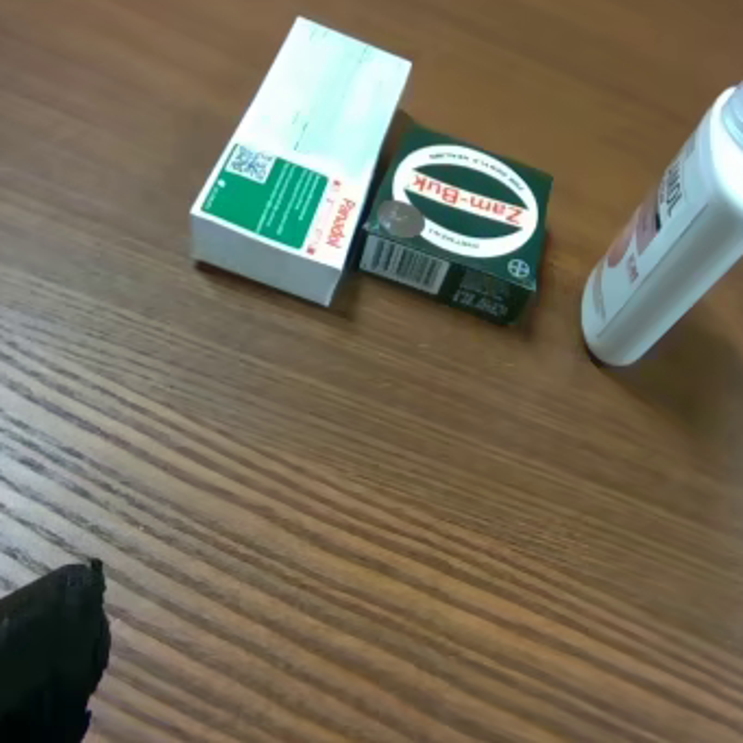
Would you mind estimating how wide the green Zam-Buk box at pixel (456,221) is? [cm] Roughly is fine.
I'd put it at 6cm.
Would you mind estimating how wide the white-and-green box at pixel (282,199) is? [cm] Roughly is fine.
I'd put it at 5cm.
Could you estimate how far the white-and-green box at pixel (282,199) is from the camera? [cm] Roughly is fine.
Around 24cm.
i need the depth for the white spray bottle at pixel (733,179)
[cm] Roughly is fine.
20cm or so.
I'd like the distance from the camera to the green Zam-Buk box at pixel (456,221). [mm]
Roughly 257mm from the viewpoint.
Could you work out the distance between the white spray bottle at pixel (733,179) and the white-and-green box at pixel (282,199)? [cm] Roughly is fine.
Just about 14cm.
